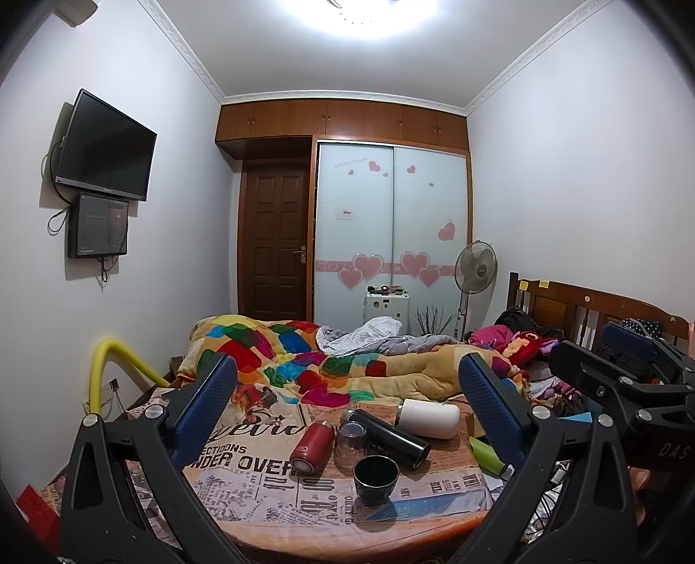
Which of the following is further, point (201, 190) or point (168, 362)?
point (201, 190)

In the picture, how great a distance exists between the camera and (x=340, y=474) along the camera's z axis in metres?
0.416

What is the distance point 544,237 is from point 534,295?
37.7 cm

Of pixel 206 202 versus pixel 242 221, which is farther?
pixel 242 221

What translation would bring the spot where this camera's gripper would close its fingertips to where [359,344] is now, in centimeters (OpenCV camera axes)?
(5.4, 27.1, 111.3)

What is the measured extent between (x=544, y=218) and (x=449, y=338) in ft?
3.481

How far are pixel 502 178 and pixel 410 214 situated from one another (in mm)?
925

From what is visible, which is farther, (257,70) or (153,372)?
(257,70)

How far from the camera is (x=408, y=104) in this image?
222.7 centimetres

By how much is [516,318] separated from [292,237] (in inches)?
93.98

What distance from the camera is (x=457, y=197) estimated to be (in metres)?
2.391

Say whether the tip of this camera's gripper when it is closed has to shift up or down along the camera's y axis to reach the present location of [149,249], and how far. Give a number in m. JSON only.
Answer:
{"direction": "up", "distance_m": 0.234}

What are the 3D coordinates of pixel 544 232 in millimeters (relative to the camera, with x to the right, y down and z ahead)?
(1260, -304, 1356)

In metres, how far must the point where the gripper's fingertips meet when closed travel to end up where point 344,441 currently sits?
0.409

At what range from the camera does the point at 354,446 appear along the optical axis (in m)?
0.434

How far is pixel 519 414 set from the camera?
0.073 metres

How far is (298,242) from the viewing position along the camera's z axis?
2.961 m

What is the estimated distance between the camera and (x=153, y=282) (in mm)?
1446

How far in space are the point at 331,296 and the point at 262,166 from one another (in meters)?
1.781

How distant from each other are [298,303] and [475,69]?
300.1cm

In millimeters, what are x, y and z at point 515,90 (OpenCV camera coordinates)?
(1297, -1468, 1356)

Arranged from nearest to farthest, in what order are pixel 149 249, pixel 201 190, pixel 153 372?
pixel 153 372 < pixel 149 249 < pixel 201 190

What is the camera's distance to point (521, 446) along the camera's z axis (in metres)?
0.064

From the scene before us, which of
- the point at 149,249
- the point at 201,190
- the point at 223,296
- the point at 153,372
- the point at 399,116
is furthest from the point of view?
the point at 223,296

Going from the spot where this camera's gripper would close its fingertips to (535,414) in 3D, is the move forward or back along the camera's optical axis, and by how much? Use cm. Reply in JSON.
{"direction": "back", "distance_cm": 6.1}

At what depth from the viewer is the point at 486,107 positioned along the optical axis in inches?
73.07

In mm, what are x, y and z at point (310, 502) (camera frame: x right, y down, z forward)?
(-65, 390, 343)
